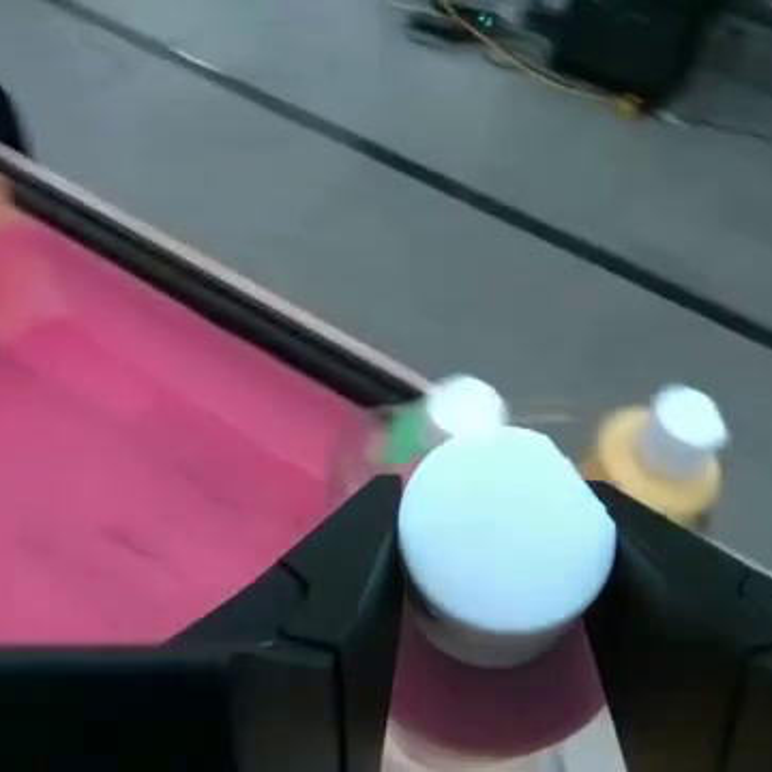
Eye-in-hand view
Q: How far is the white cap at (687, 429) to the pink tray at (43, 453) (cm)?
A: around 33.9 cm
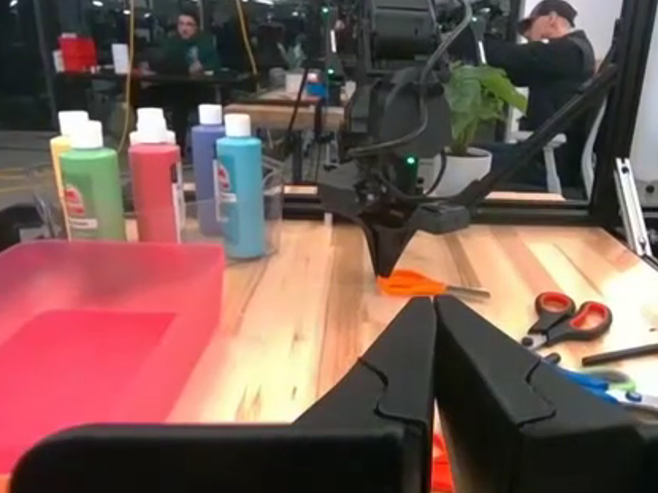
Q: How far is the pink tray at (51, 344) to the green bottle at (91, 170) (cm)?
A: around 16.2 cm
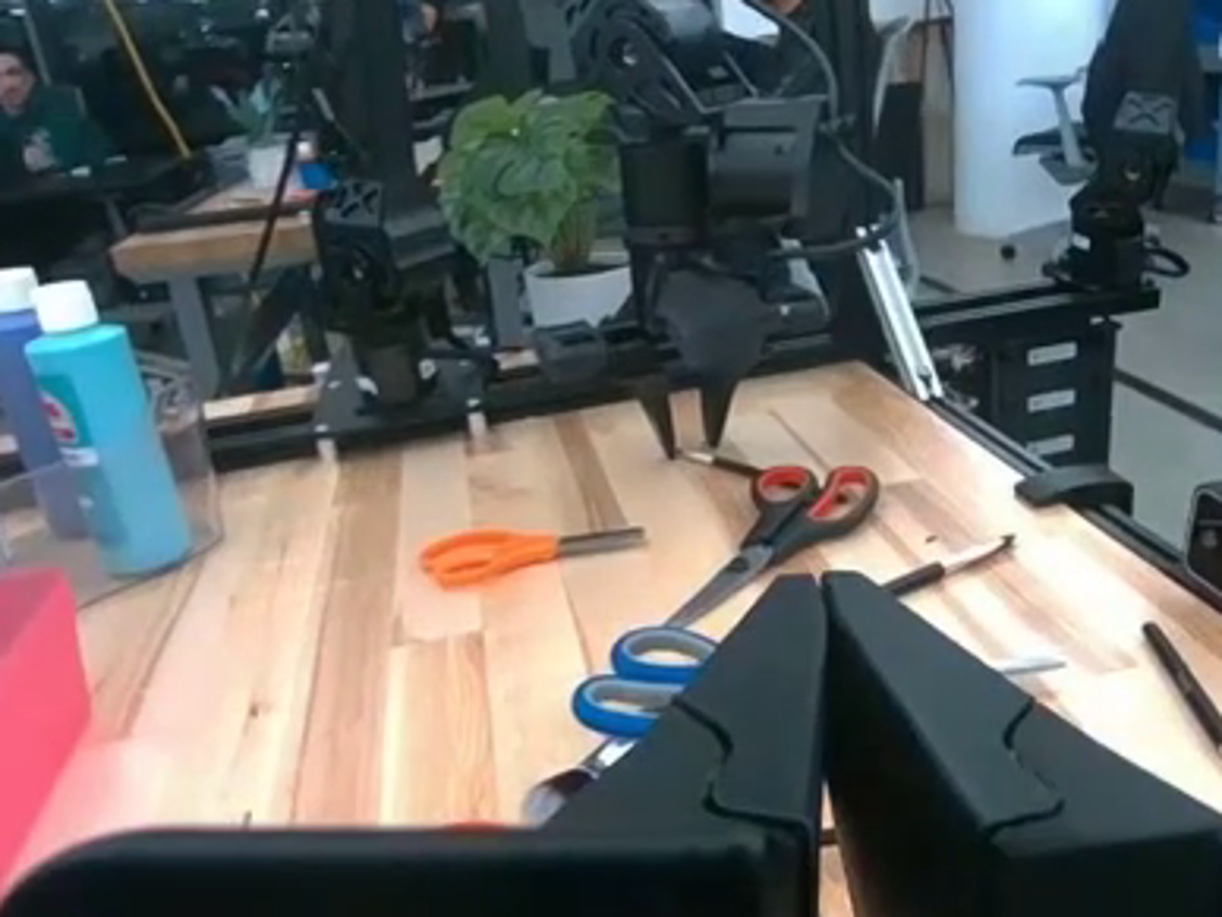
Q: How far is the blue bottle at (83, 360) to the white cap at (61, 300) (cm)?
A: around 4.1 cm
